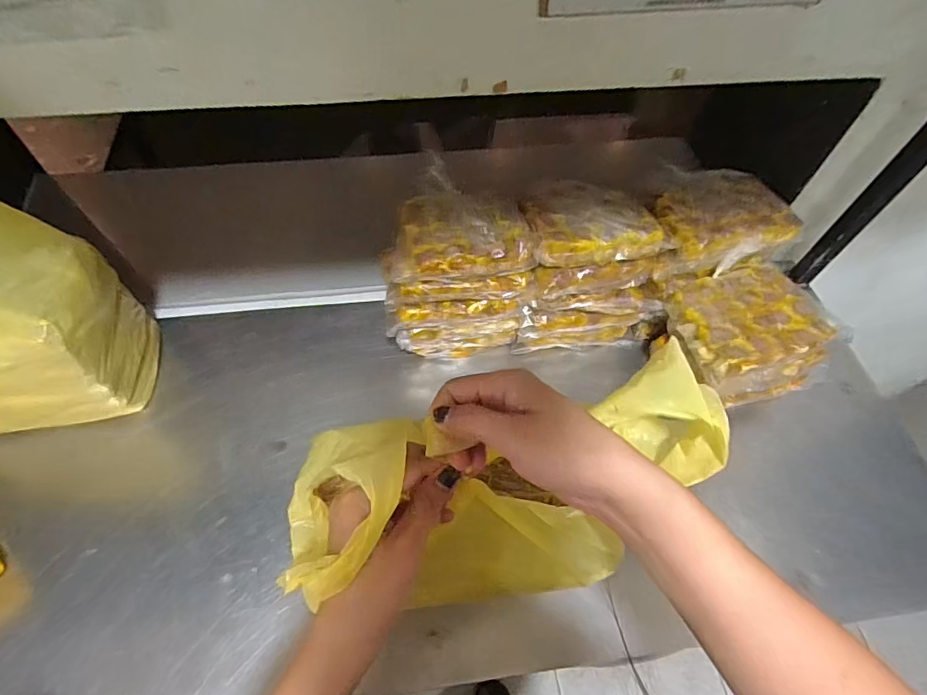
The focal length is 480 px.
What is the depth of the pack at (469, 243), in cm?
55.3
